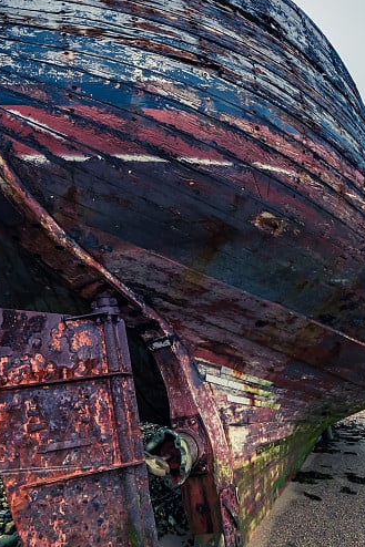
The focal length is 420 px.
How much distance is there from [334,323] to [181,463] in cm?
166

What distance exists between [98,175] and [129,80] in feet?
1.73

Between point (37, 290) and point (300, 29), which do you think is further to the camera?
point (300, 29)

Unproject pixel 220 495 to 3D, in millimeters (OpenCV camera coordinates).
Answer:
(242, 1432, 2590)

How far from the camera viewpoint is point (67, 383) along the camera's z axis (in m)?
2.16

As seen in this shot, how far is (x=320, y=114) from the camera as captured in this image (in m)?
3.18

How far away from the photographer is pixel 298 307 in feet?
9.80

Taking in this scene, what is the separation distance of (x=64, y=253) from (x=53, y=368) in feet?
2.03

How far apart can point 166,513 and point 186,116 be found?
3268 millimetres

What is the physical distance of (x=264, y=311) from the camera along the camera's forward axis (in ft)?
9.41

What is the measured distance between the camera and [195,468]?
2.56 metres

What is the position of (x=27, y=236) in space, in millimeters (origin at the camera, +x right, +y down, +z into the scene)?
(-837, -194, 2250)

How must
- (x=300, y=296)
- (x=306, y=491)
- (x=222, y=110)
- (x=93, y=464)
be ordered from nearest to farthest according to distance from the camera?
(x=93, y=464)
(x=222, y=110)
(x=300, y=296)
(x=306, y=491)

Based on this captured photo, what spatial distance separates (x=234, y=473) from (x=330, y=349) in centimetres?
130

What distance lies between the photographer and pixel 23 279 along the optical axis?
106 inches

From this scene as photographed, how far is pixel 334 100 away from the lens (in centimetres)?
363

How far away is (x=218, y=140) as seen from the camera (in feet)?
7.86

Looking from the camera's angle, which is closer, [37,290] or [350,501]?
[37,290]

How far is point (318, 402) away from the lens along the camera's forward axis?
154 inches

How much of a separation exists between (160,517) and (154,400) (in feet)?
3.63

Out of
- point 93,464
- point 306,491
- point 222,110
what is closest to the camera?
point 93,464

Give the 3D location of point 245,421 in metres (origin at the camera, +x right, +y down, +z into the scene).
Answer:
(0.46, 1.09, 3.00)

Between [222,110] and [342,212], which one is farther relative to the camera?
[342,212]
